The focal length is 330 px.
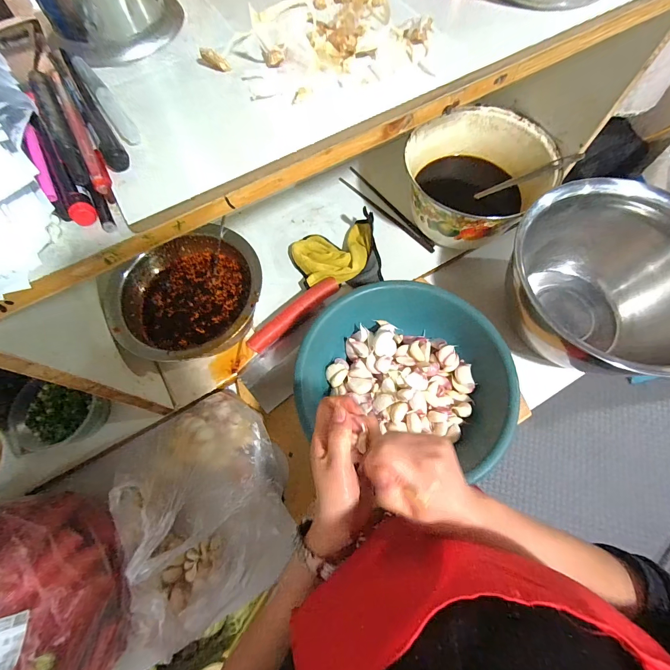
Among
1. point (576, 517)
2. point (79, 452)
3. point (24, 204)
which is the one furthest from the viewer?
point (576, 517)

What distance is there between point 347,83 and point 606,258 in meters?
0.491

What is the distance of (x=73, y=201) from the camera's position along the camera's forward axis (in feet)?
0.732

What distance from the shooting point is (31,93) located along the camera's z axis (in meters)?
0.258

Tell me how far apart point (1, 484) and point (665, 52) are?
5.910 ft

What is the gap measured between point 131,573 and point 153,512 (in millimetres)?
55

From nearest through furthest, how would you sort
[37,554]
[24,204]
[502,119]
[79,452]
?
1. [24,204]
2. [37,554]
3. [79,452]
4. [502,119]

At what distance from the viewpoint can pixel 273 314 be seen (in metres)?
0.557

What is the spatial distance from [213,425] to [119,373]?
134mm

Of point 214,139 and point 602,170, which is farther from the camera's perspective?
point 602,170

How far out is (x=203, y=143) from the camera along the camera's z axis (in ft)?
0.812

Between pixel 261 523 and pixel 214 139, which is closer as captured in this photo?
pixel 214 139

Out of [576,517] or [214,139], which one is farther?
[576,517]

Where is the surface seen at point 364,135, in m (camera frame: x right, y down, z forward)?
(0.023, -0.160, 0.265)

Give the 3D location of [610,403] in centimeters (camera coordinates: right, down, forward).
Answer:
(117.2, 29.3, 141.1)

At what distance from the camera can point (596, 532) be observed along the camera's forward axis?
1.223 meters

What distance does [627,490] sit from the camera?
1290 mm

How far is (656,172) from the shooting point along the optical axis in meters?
1.132

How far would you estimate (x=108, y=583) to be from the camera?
37.7cm

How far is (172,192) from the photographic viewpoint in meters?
0.229

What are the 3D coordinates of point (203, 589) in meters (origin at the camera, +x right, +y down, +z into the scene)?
(-0.160, 0.310, 0.403)

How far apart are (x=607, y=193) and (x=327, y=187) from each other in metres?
0.456

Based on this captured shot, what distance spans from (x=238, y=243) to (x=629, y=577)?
0.554 meters
